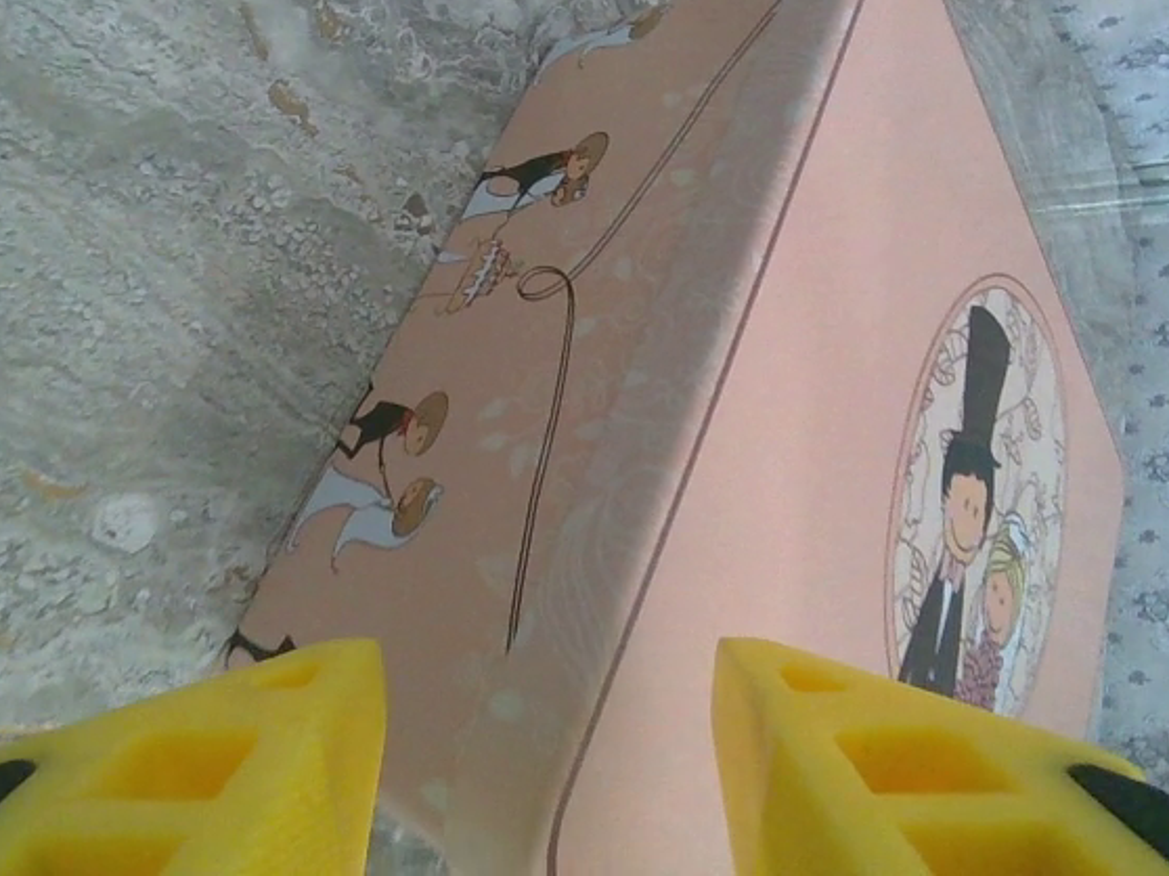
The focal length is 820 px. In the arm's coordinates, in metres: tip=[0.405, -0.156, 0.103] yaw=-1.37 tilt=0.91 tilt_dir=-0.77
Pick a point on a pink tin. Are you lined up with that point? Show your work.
Pink tin: pixel (797, 415)
Going straight down, the gripper lands at: (535, 676)
Error right in the image ≈ 0.049 m
Error up in the image ≈ 0.028 m
Image right, in the arm's axes = (cos(yaw), sin(yaw)) = (cos(-1.37), sin(-1.37)) = (0.199, -0.980)
Image up, in the arm's axes = (-sin(yaw), cos(yaw)) = (0.980, 0.199)
Move = error right · image right + error up · image up = 0.049 · (0.199, -0.980) + 0.028 · (0.980, 0.199) = (0.037, -0.042) m
Goal = tip + move = (0.405, -0.156) + (0.037, -0.042) = (0.442, -0.198) m
Distance to move = √(0.037² + (-0.042)²) = 0.056 m
Lined up (within 0.02 m)? 0.056 ≥ 0.02, so no
